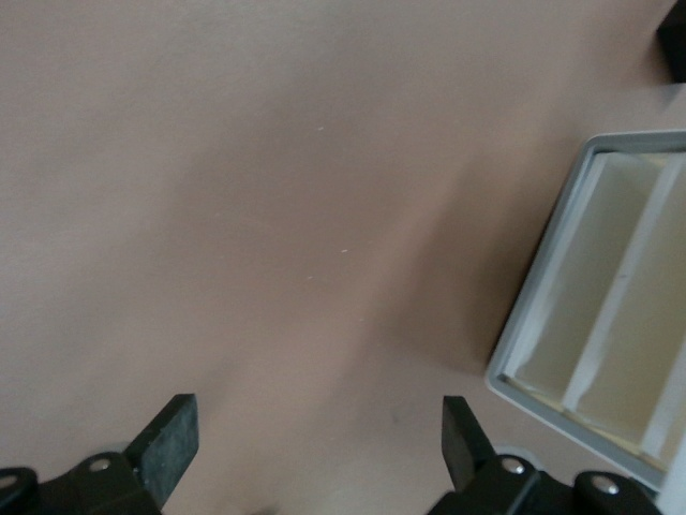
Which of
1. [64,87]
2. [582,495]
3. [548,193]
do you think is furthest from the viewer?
[548,193]

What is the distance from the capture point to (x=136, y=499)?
8.5 centimetres

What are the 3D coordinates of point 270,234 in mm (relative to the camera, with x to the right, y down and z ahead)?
(-56, -20, 307)

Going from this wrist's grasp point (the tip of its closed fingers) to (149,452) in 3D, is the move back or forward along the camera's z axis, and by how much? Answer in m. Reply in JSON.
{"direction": "back", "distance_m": 0.049}

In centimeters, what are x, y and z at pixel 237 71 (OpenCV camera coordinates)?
(-7.1, -12.4, 26.9)

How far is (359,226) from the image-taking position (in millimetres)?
339

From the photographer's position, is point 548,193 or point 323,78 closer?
point 323,78

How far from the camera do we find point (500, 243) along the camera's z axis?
0.41 metres

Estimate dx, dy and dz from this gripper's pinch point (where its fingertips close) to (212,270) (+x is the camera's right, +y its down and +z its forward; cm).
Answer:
(-8.4, -5.6, 13.0)

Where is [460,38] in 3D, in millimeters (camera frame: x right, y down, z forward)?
(93, -183, 336)

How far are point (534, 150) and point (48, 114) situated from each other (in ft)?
1.29

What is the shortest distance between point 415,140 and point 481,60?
0.304 feet

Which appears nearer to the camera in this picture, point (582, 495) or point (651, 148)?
point (582, 495)

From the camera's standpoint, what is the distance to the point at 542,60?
0.38m

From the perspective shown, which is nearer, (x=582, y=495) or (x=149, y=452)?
(x=582, y=495)

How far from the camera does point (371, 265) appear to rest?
13.91 inches

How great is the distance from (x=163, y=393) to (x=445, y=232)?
10.52 inches

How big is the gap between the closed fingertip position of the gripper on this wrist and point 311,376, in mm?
194

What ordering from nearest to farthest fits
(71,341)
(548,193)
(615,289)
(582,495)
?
(582,495) < (71,341) < (615,289) < (548,193)

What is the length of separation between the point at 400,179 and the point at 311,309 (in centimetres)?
12.9

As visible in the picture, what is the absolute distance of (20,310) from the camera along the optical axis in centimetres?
24.9

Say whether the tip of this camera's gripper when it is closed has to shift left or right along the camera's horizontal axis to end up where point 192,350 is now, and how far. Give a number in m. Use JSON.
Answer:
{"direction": "left", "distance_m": 0.102}

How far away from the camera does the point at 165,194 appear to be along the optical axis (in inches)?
10.56

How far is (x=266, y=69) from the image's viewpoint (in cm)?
27.6

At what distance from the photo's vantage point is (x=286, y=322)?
33.1 cm

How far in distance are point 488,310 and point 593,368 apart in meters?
0.11

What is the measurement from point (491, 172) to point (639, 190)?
0.469ft
